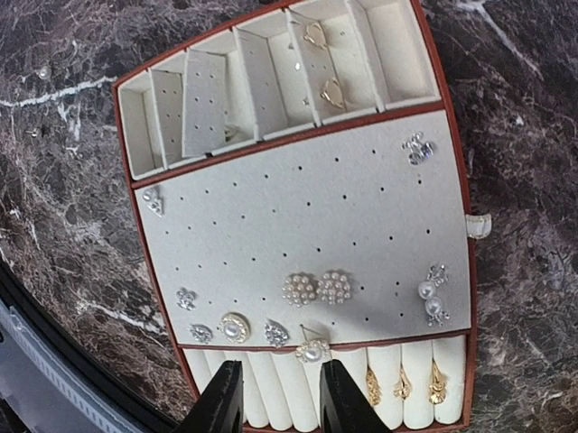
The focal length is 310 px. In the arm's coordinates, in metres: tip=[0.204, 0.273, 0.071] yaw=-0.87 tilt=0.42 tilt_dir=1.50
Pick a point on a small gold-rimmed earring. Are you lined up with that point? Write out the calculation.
Small gold-rimmed earring: pixel (312, 351)
Spot straight below the gripper: (307, 324)
Offset right in the picture ≈ 0.003 m
Offset up in the picture ≈ -0.014 m
Picture right, in the arm's axes = (cos(yaw), sin(yaw)) = (cos(-0.87), sin(-0.87)) = (0.645, -0.764)
Picture up, in the arm's axes = (-sin(yaw), cos(yaw)) = (0.764, 0.645)
Move = offset right * picture right + offset up * picture up = 0.003 * (0.645, -0.764) + (-0.014) * (0.764, 0.645) = (-0.009, -0.011) m
New position = tip + move = (0.204, 0.273) + (-0.009, -0.011) = (0.195, 0.262) m
Length of the move = sqrt((-0.009)^2 + (-0.011)^2) = 0.014 m
Lined up (within 0.02 m)? 0.014 < 0.02, so yes
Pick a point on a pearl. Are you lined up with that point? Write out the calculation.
Pearl: pixel (426, 289)
Spot straight below the gripper: (307, 324)
Offset right in the picture ≈ 0.047 m
Offset up in the picture ≈ 0.022 m
Picture right, in the arm's axes = (cos(yaw), sin(yaw)) = (cos(-0.87), sin(-0.87)) = (0.645, -0.764)
Picture up, in the arm's axes = (-sin(yaw), cos(yaw)) = (0.764, 0.645)
Move = offset right * picture right + offset up * picture up = 0.047 * (0.645, -0.764) + 0.022 * (0.764, 0.645) = (0.047, -0.022) m
New position = tip + move = (0.204, 0.273) + (0.047, -0.022) = (0.251, 0.251) m
Length of the move = sqrt(0.047^2 + (-0.022)^2) = 0.052 m
Lined up (within 0.02 m)? 0.052 >= 0.02, so no
